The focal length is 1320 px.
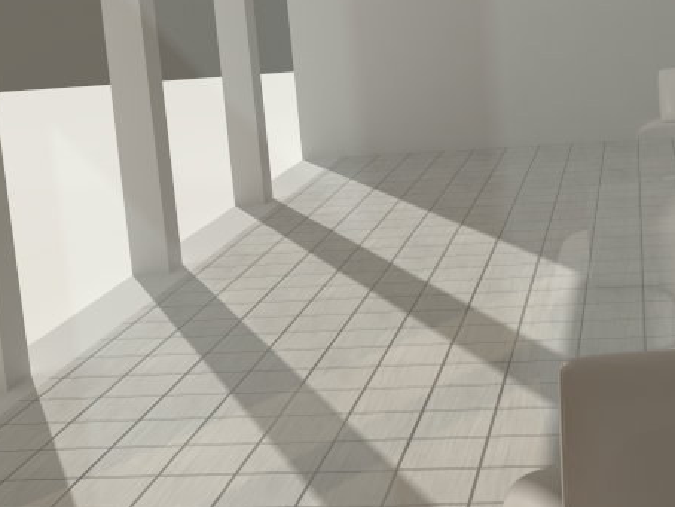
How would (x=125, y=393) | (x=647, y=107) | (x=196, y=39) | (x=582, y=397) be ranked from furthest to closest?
(x=125, y=393) → (x=196, y=39) → (x=647, y=107) → (x=582, y=397)

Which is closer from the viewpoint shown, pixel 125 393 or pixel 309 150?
pixel 309 150

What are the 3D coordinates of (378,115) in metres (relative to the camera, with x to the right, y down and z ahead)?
(0.09, -0.31, 2.96)

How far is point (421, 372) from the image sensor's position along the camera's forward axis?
121 inches

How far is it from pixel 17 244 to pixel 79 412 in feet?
1.42

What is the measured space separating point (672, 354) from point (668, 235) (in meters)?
0.79

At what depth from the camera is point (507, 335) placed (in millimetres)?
3010

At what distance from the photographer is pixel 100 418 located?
3.28 meters

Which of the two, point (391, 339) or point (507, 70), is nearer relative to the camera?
point (507, 70)

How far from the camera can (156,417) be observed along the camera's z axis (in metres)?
3.25

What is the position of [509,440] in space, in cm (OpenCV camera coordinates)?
(40, 43, 307)

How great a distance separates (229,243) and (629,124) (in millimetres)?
961

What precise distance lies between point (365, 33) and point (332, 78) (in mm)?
127

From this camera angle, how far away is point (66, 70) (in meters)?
3.09

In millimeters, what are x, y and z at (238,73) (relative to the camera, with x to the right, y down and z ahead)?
(-224, -409, 3005)

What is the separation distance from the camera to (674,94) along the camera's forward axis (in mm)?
2802

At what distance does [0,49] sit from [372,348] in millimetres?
1107

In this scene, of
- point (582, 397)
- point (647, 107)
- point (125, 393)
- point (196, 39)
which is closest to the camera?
point (582, 397)

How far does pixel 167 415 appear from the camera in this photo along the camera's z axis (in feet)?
10.6

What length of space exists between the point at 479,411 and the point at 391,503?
314mm

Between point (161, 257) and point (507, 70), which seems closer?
point (507, 70)

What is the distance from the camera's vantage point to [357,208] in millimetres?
3018

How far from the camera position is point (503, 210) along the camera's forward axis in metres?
2.95
